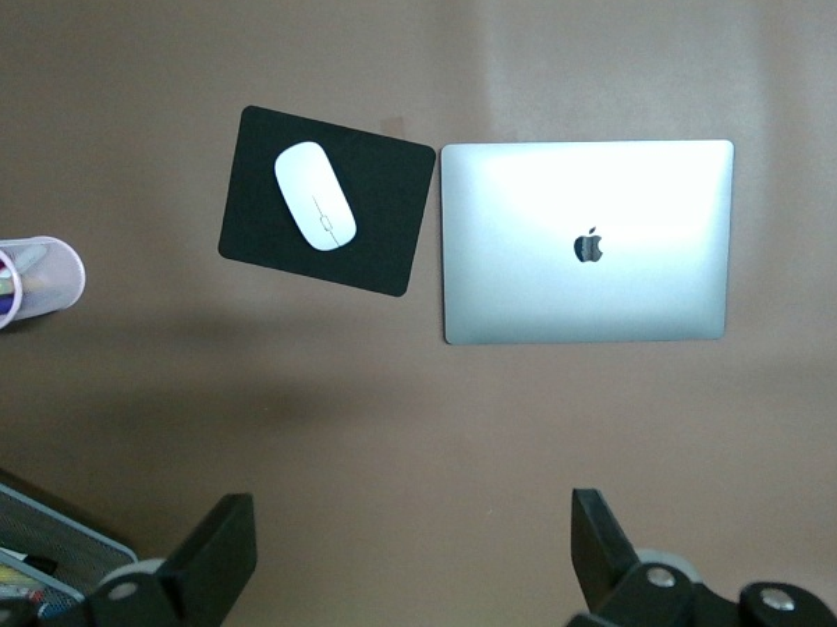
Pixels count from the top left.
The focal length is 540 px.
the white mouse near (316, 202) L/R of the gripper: Left.
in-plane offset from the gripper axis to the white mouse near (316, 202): Left 12.7 cm / up 12.6 cm.
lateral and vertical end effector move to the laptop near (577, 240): Right 14.4 cm / up 8.8 cm.
